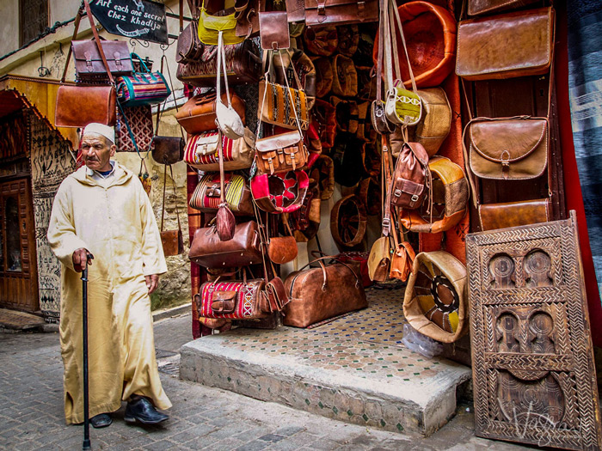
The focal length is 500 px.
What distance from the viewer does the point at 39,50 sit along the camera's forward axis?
891cm

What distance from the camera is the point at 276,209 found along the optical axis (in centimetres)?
442

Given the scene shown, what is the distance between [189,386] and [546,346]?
276cm

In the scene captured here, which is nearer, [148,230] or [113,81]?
[148,230]

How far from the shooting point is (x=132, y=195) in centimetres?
362

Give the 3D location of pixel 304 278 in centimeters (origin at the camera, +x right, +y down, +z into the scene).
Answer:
(3, 49, 465)

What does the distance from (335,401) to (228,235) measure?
1.59 m

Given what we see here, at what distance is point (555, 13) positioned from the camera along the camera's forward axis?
307 centimetres

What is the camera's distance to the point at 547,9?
3.02m

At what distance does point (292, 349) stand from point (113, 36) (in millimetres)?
6135

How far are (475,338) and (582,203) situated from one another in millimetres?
1173

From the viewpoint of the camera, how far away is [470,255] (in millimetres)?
3061

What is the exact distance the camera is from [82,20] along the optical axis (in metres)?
8.07

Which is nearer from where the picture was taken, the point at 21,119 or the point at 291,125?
the point at 291,125

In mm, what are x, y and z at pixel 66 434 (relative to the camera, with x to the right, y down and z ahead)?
(-1502, 1339, 3230)

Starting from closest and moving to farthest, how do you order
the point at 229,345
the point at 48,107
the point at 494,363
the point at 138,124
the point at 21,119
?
the point at 494,363
the point at 229,345
the point at 138,124
the point at 48,107
the point at 21,119

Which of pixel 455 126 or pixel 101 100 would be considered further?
pixel 101 100

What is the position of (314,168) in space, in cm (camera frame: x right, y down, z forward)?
(15, -64, 572)

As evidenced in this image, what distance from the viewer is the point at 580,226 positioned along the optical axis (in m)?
3.28

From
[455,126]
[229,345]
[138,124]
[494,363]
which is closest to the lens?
[494,363]

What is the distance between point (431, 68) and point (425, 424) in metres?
2.40

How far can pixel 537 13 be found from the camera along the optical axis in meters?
3.05

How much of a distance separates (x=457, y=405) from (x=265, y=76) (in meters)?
2.93
